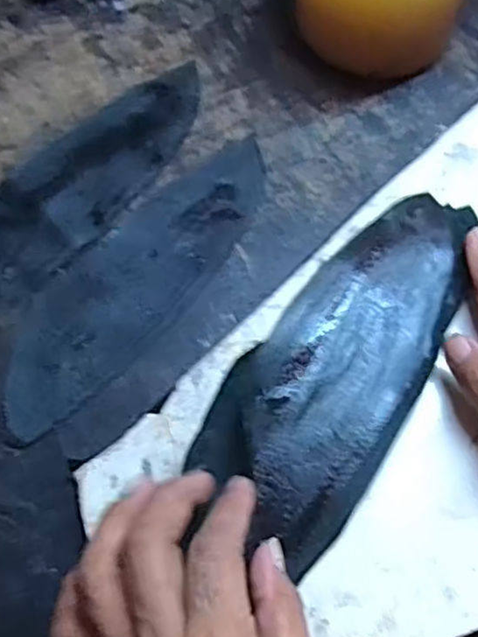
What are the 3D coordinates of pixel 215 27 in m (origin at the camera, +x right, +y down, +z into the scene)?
(-0.012, -0.191, 0.478)

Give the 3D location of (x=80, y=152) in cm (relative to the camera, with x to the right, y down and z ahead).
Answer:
(-9.3, -9.6, 43.1)

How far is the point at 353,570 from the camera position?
10.94 inches

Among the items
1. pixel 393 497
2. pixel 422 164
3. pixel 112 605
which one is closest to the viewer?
pixel 112 605

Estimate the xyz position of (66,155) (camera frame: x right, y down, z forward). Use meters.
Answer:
(-0.102, -0.094, 0.431)

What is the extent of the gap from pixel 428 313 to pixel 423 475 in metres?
0.078

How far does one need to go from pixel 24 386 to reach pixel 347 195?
0.215m

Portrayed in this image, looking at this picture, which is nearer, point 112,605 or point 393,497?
point 112,605

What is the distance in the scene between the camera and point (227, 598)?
21.1 centimetres

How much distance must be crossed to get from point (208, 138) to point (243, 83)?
5.1 cm

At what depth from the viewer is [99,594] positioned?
22.6cm

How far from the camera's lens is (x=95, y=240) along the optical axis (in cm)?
39.9

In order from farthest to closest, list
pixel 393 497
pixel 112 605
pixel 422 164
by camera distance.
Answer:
pixel 422 164
pixel 393 497
pixel 112 605

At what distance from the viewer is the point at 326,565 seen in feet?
0.918

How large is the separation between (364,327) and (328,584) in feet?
0.396

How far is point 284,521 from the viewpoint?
0.898 feet

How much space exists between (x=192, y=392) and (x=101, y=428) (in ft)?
0.176

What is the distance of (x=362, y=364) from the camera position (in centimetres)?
30.3

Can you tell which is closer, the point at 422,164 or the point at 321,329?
the point at 321,329

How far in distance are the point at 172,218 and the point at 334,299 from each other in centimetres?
12.9

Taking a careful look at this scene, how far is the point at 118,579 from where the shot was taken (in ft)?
0.748

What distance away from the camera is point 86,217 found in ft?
1.337
